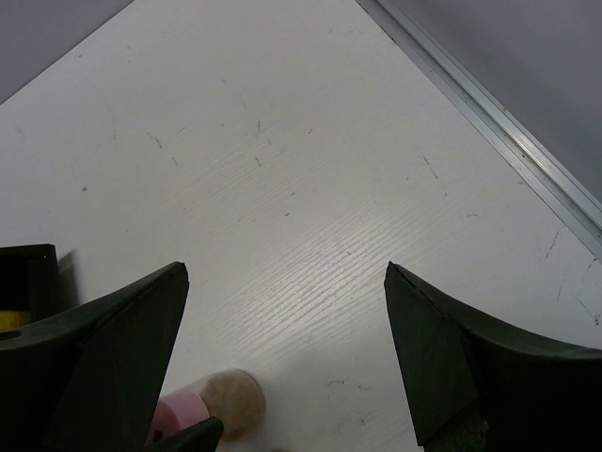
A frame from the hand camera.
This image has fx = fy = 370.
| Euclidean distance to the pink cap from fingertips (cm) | 15.6 |
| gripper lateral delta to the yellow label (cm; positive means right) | -28.9 |
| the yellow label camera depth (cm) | 37.1 |
